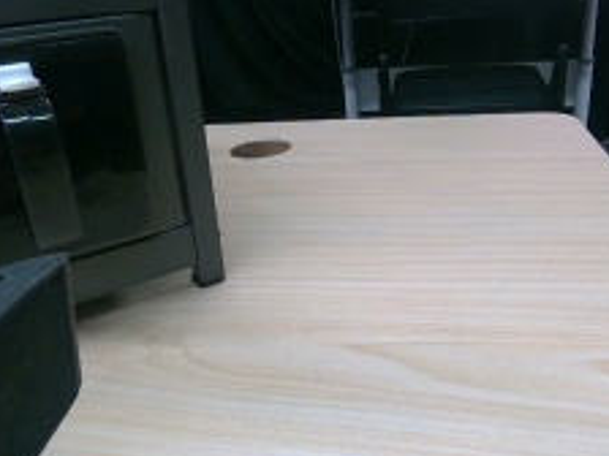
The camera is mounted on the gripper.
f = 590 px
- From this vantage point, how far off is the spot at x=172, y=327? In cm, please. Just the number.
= 32.4
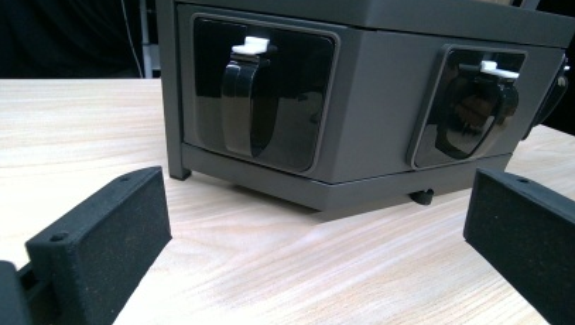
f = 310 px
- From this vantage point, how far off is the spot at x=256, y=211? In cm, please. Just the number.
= 23.0
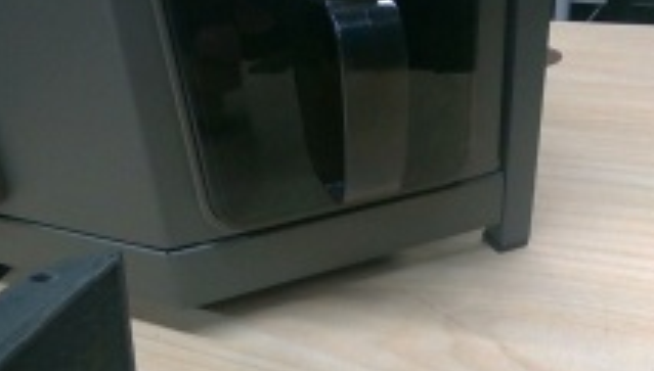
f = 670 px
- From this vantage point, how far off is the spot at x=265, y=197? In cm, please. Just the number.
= 26.5
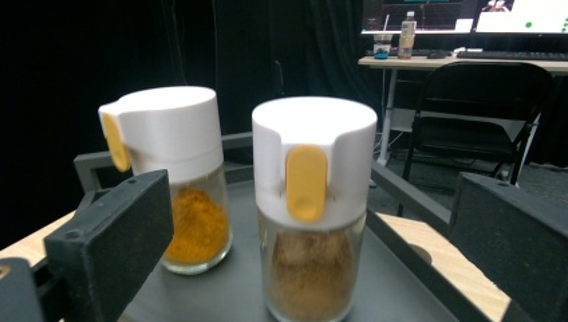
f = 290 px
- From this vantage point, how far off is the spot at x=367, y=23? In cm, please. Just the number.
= 176.5
